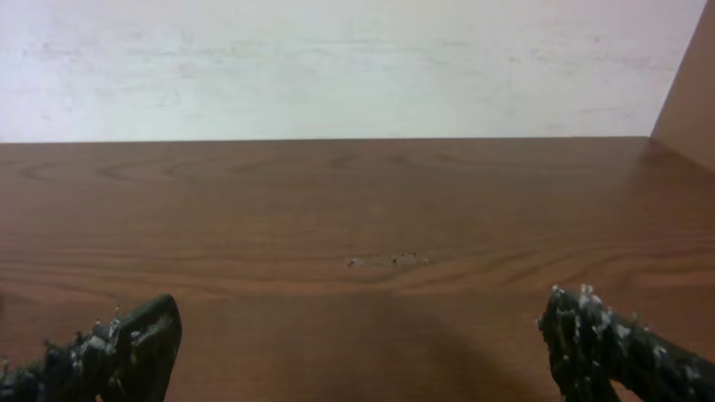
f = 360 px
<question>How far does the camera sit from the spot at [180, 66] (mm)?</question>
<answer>Roughly 538mm from the viewpoint.</answer>
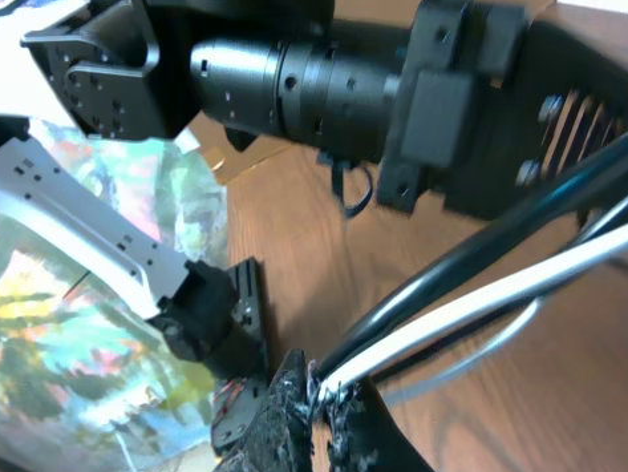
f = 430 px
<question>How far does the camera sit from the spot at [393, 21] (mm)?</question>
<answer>Roughly 853mm from the viewpoint.</answer>
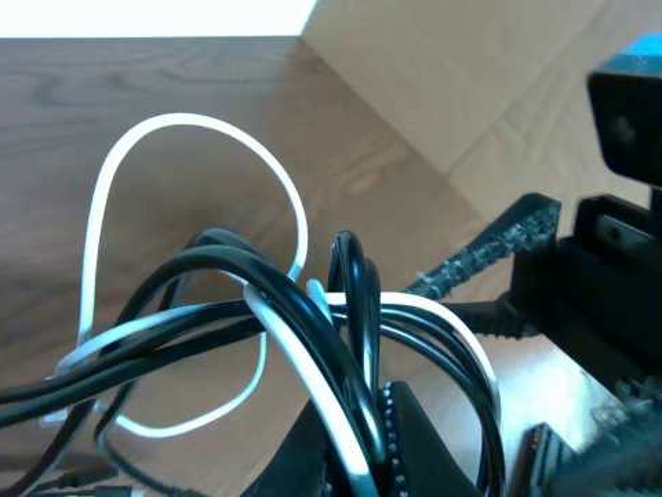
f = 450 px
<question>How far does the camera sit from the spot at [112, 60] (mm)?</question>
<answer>Roughly 567mm from the viewpoint.</answer>
